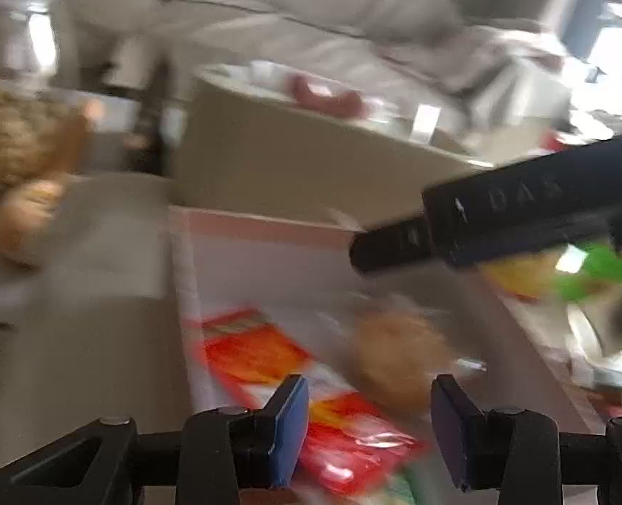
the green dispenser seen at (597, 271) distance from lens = 48 cm
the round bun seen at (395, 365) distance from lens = 29 cm
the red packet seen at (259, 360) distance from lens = 28 cm
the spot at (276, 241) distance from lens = 31 cm
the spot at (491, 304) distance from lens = 33 cm
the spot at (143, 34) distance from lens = 127 cm
